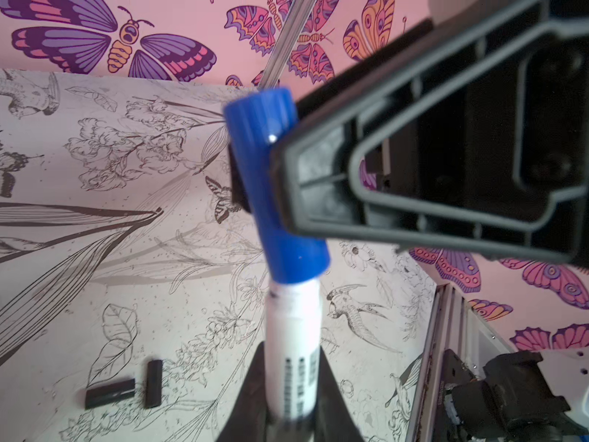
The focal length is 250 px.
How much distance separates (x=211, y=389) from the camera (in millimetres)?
254

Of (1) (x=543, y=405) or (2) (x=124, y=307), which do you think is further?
(1) (x=543, y=405)

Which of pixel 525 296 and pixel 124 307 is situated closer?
pixel 124 307

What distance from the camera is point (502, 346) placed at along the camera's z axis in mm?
614

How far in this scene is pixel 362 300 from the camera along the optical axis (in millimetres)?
449

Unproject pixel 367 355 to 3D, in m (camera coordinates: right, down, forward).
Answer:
(0.110, 0.191, 0.385)

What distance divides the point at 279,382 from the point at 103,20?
0.550m

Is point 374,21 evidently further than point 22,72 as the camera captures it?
Yes

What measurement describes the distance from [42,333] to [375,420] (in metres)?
0.378

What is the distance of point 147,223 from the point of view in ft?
1.030

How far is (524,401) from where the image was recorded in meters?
0.310

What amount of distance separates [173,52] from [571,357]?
75.7 cm

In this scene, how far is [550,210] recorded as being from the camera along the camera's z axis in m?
0.060

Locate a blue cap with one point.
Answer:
[270, 160]

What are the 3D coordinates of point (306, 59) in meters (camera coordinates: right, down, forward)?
(0.030, -0.413, 0.671)

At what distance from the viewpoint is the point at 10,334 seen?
198mm

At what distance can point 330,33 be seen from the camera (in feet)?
2.021

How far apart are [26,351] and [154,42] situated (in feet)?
1.609
